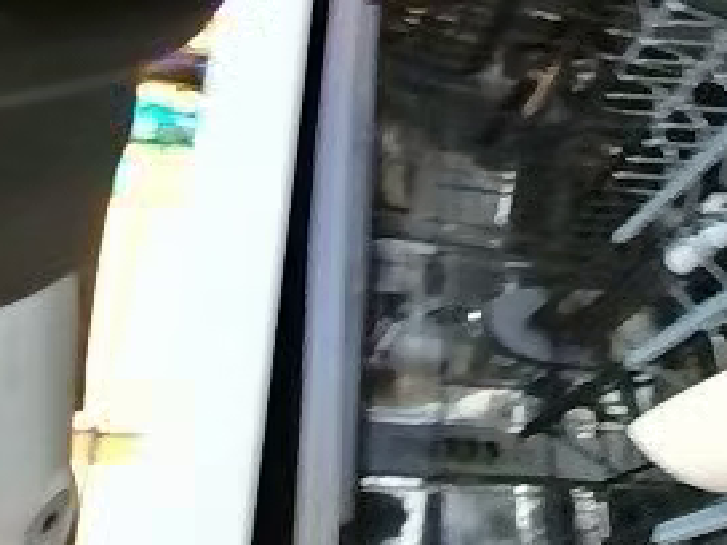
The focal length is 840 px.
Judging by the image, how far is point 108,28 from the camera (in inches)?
2.48

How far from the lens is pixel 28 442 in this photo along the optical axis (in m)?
0.087

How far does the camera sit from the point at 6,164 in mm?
67

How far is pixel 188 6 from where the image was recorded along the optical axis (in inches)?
2.66
